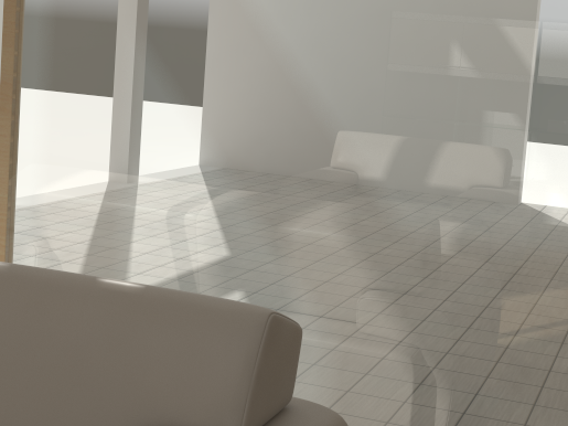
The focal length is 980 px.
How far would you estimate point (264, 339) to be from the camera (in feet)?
7.08

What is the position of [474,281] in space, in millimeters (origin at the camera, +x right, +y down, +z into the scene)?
(544, 198, 2772)

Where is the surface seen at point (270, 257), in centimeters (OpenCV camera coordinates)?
(-4, 13, 301)

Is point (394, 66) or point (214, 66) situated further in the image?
point (214, 66)

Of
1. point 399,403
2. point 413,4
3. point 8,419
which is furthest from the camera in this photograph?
point 399,403

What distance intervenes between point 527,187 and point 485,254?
23 cm

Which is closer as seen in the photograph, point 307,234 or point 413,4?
point 413,4

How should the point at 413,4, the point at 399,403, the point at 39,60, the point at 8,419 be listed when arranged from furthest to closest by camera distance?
the point at 39,60, the point at 399,403, the point at 413,4, the point at 8,419

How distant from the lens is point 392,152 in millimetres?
2817

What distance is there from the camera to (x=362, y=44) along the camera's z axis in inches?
111

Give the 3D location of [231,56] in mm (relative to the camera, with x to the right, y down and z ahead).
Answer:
(-160, -474, 2976)

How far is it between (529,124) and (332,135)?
1.92 feet

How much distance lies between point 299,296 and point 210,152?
0.52 meters

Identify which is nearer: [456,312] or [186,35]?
[456,312]

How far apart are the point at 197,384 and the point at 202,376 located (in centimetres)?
2

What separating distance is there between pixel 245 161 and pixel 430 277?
2.19 feet

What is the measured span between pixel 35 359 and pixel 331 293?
961mm

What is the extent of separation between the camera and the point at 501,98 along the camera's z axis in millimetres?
2674

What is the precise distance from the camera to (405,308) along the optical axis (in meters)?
2.86

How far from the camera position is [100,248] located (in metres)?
3.24

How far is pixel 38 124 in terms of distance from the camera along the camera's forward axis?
3.27 m

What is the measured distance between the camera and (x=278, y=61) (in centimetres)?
292

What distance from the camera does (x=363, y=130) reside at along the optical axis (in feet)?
9.33
